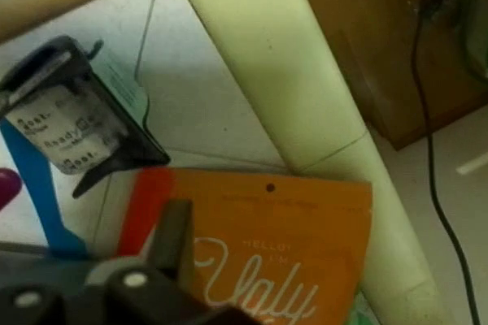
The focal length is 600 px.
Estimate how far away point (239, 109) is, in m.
0.345
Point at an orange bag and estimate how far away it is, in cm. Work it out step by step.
Location: (283, 226)
Endpoints: (128, 210), (359, 275)
Apparent span = sqrt((359 - 128)^2 + (275 - 210)^2) = 240 px
Actual span: about 15.3 cm
Depth = focal length * actual span / apparent span = 600 * 15.3 / 240 = 38.2 cm
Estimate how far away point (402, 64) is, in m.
1.374
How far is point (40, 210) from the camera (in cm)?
35.4
